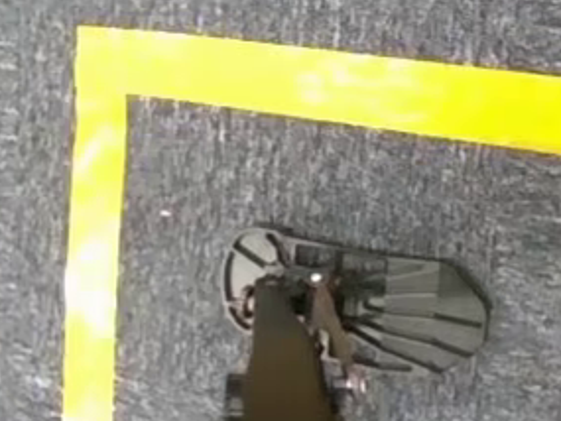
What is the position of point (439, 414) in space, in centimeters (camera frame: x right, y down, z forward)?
(12.6, 15.9, 66.4)

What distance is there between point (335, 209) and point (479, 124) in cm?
13.4

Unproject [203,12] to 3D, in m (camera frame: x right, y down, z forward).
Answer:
(-0.060, -0.160, 0.692)

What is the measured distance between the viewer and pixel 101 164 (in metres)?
0.765

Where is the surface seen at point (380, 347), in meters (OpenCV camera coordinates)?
(0.079, 0.106, 0.664)

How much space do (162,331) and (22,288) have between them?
152mm

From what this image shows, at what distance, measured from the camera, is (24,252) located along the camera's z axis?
32.40 inches

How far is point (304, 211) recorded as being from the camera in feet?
2.251

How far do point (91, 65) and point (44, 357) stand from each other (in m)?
0.281

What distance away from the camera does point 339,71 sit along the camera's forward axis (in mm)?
650

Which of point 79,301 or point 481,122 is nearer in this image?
point 481,122

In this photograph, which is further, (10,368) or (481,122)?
(10,368)

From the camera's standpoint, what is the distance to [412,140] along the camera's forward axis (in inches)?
24.96

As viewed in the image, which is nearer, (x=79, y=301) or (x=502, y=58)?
(x=502, y=58)

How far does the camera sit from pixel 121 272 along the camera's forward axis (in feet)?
2.555

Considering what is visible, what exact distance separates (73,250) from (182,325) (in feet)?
0.406

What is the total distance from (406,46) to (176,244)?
267 mm

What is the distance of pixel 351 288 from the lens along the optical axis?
66.3 centimetres

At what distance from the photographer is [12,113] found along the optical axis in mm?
796

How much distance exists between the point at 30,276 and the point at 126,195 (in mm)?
139

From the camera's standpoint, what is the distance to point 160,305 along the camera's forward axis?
0.768 metres
